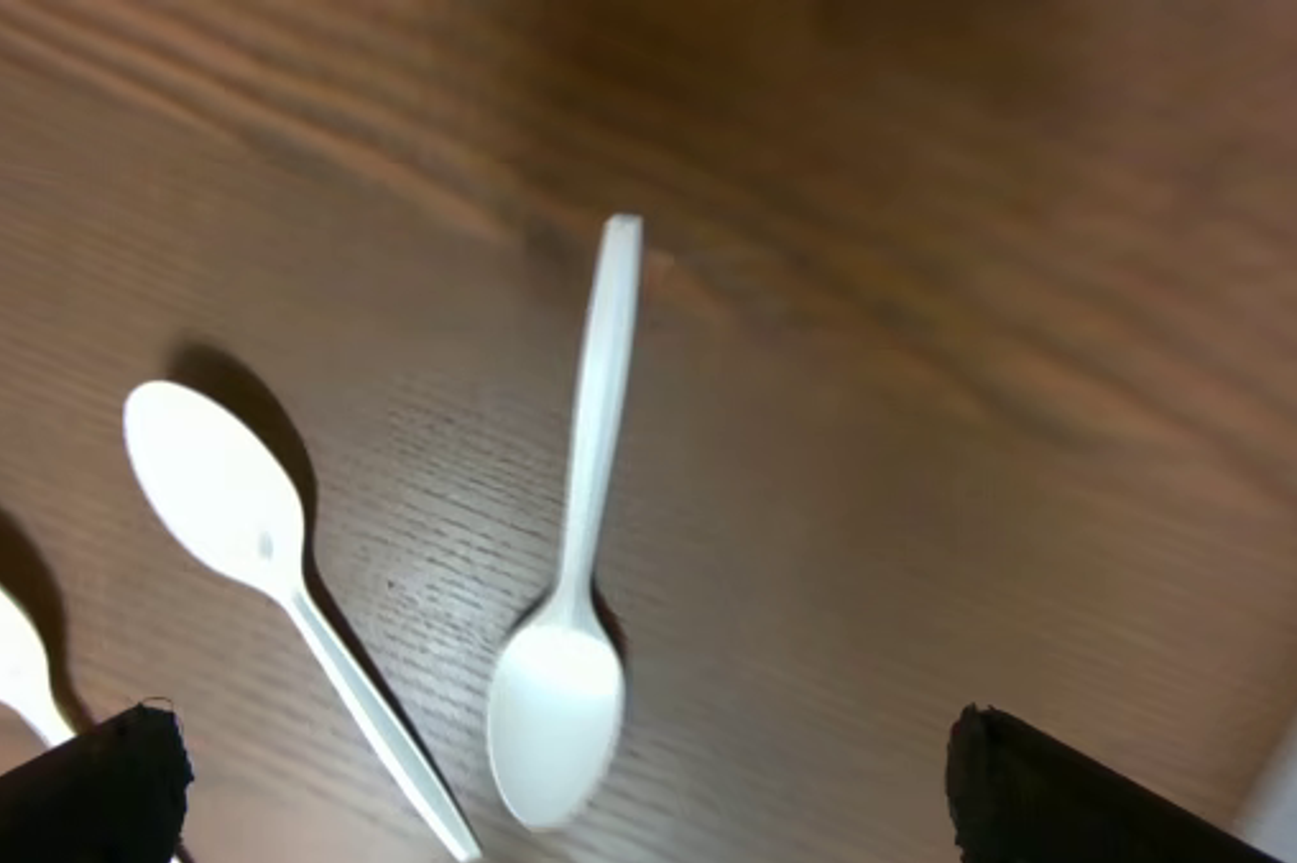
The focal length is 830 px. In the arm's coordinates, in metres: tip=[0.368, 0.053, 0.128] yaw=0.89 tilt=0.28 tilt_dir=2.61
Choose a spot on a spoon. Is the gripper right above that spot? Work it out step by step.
Spoon: at (560, 680)
Spot straight below the gripper: (577, 499)
Offset right in the picture ≈ -0.003 m
Offset up in the picture ≈ -0.052 m
Picture right, in the arm's axes = (cos(yaw), sin(yaw)) = (cos(0.89), sin(0.89)) = (0.629, 0.777)
Picture up, in the arm's axes = (-sin(yaw), cos(yaw)) = (-0.777, 0.629)
Move = offset right × picture right + offset up × picture up = -0.003 × (0.629, 0.777) + (-0.052) × (-0.777, 0.629) = (0.039, -0.035) m
Target = tip + move = (0.368, 0.053) + (0.039, -0.035) = (0.407, 0.018) m
Length of the move = √(0.039² + (-0.035)²) = 0.052 m
Lined up (within 0.02 m)? 0.052 ≥ 0.02, so no
